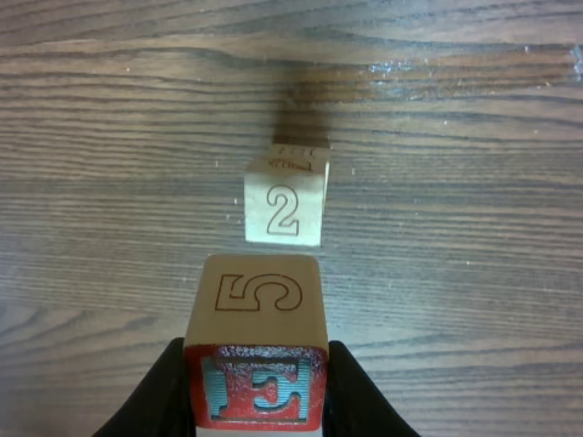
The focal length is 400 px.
Q1. Can you see whether point (330, 135) or point (23, 256) is farther from the camera?
A1. point (23, 256)

Q2. Which is the more faraway one, point (21, 265) or point (524, 206)?
A2. point (21, 265)

Q3. how far away is point (553, 344) from the camera in this shot
Answer in millimetres. Number only.
A3. 227

